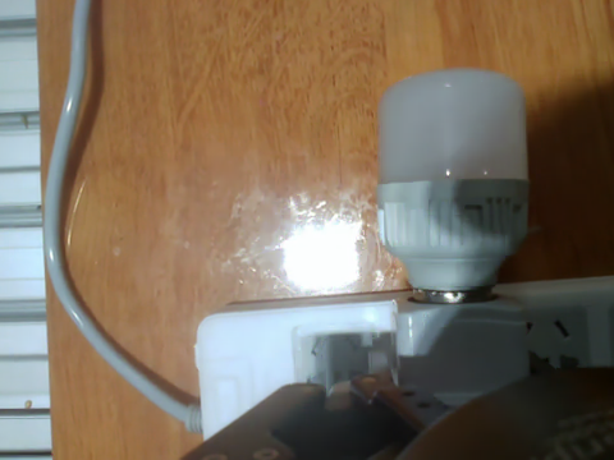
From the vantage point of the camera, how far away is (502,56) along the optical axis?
258 mm

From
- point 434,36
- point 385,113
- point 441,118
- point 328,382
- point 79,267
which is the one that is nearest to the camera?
point 441,118

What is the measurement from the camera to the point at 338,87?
0.876 ft

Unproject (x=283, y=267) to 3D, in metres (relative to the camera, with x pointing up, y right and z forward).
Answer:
(-0.018, -0.011, 0.270)

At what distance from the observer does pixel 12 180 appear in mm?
291

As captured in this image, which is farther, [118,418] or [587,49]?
[118,418]

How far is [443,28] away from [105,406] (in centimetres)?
23.6

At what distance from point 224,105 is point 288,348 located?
0.382 feet

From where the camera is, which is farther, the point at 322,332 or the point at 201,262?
the point at 201,262

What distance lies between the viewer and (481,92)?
0.17 m

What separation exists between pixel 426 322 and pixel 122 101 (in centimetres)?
18.7

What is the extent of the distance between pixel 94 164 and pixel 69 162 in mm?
12

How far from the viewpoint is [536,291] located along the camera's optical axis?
0.23 meters

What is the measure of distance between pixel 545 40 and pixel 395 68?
0.07 meters

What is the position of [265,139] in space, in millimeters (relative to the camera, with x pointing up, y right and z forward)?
(42, -19, 271)

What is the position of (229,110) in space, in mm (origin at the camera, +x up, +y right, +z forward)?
(56, -36, 274)

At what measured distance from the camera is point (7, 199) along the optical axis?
29.1 centimetres

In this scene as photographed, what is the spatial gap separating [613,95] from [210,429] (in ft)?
0.75

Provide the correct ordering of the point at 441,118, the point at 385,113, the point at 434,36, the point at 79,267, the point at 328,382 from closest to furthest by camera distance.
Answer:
1. the point at 441,118
2. the point at 385,113
3. the point at 328,382
4. the point at 434,36
5. the point at 79,267

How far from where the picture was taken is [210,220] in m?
0.27

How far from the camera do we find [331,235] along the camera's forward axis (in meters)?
0.27

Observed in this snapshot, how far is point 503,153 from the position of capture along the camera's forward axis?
0.17 m

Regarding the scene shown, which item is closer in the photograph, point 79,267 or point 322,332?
point 322,332
